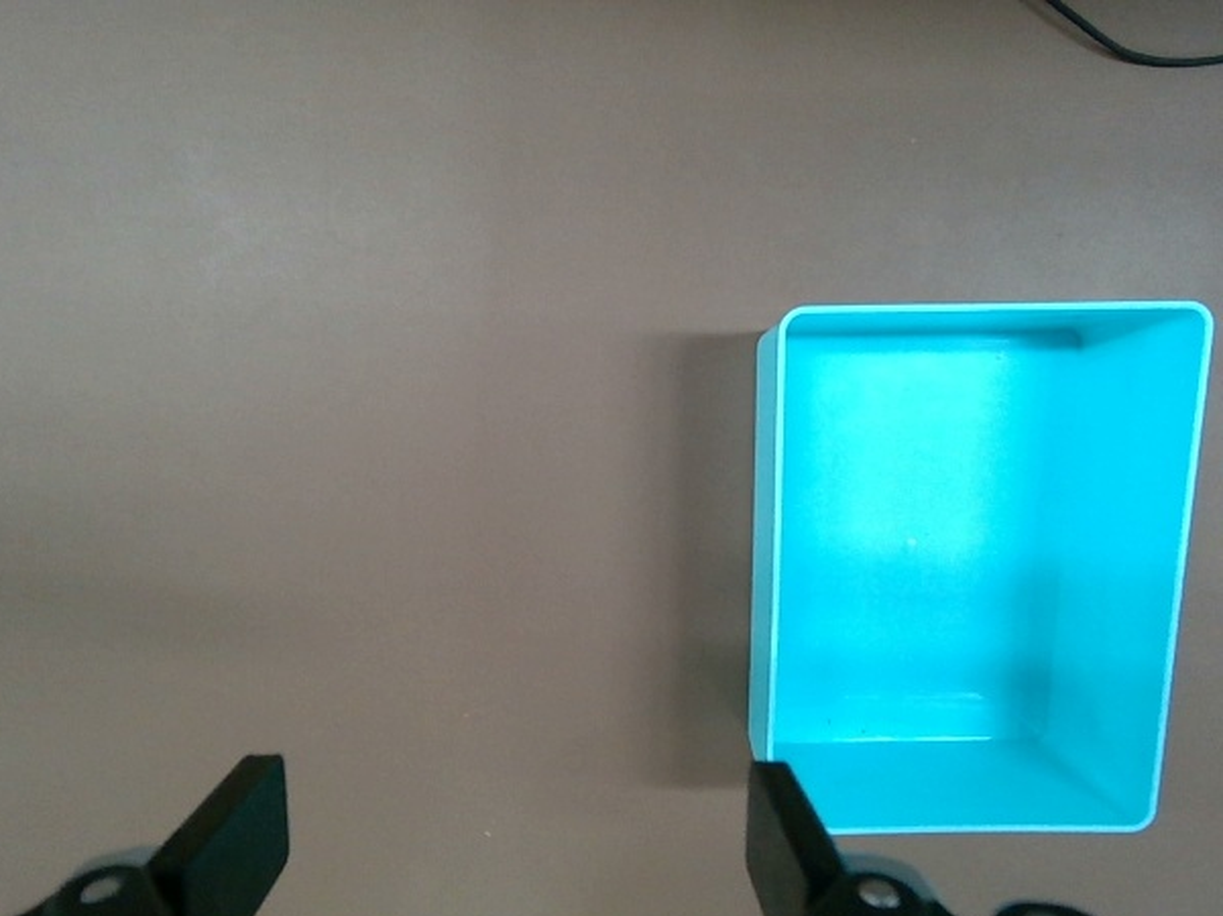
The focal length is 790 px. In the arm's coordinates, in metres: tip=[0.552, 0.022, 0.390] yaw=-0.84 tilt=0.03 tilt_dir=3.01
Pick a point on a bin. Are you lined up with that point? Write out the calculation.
Bin: pixel (764, 550)
Spot straight below the gripper: (569, 499)
Gap right in the picture ≈ 0.125 m
Gap up in the picture ≈ -0.026 m
Picture right, in the arm's axes = (cos(yaw), sin(yaw)) = (cos(-0.84), sin(-0.84)) = (0.667, -0.745)
Picture up, in the arm's axes = (-sin(yaw), cos(yaw)) = (0.745, 0.667)
Move = gap right · picture right + gap up · picture up = 0.125 · (0.667, -0.745) + (-0.026) · (0.745, 0.667) = (0.064, -0.110) m
New position = tip + move = (0.552, 0.022) + (0.064, -0.110) = (0.616, -0.088) m
Length of the move = √(0.064² + (-0.110)²) = 0.127 m
Lined up (within 0.02 m)? 0.127 ≥ 0.02, so no
